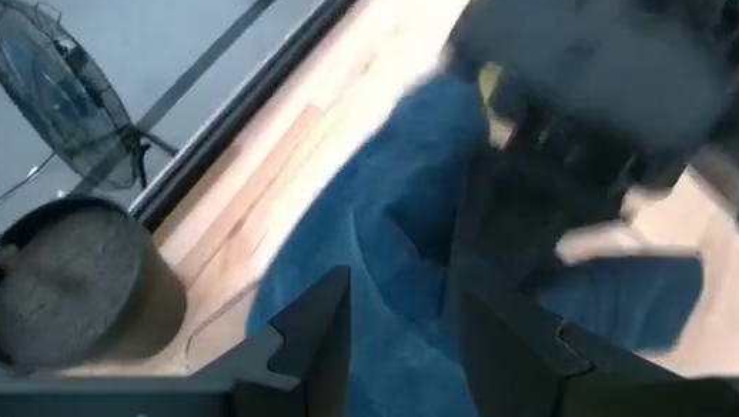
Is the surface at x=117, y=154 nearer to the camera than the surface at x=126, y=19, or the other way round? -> Pretty sure it's the surface at x=117, y=154.
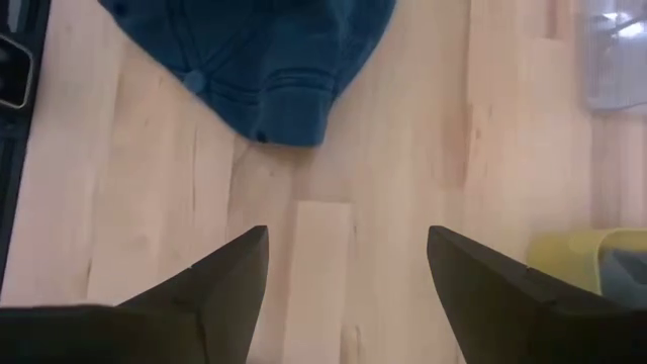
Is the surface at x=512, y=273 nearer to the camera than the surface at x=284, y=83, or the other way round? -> Pretty sure it's the surface at x=512, y=273.
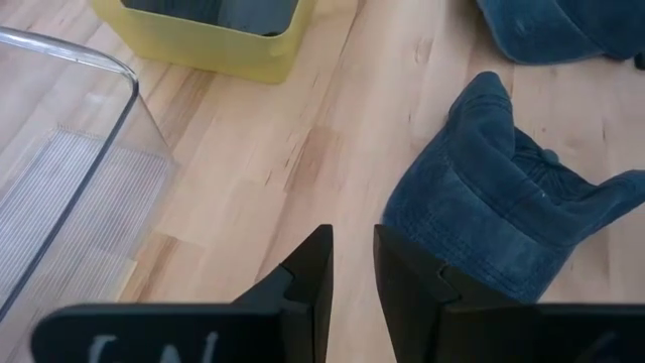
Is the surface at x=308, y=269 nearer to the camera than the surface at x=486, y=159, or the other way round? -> Pretty sure it's the surface at x=308, y=269.
